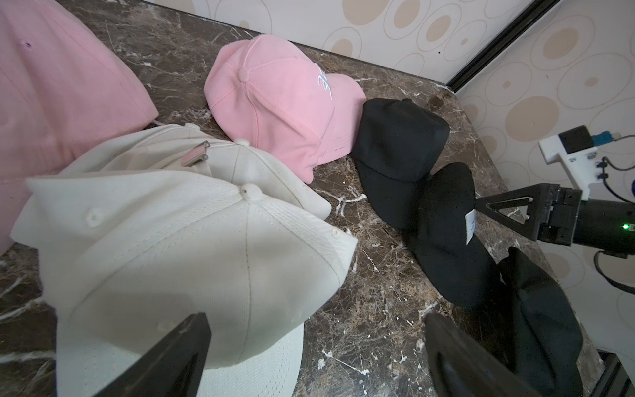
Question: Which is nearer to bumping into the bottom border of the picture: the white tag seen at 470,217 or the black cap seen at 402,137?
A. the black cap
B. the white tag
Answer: B. the white tag

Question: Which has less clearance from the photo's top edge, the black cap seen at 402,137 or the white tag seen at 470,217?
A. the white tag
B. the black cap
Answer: B. the black cap

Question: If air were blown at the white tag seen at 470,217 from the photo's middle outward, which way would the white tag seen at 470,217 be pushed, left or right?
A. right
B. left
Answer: A. right

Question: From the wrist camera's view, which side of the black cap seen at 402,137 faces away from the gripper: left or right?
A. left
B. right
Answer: B. right

